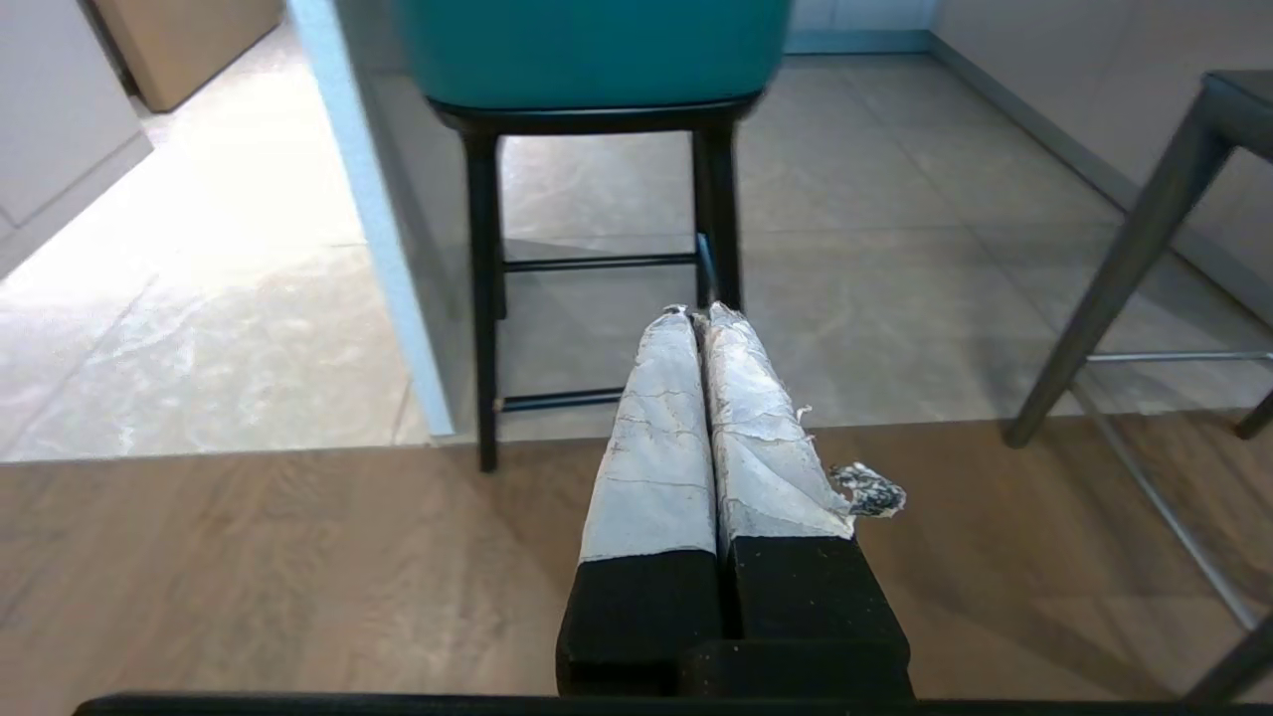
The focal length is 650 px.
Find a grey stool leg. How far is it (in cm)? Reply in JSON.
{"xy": [1199, 150], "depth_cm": 67.2}
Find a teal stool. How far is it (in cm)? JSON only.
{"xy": [541, 68], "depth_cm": 58.0}
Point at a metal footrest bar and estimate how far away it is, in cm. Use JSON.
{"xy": [541, 401], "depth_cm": 90.0}
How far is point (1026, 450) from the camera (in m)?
1.008
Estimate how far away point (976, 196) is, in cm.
159.4
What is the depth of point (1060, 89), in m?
1.658
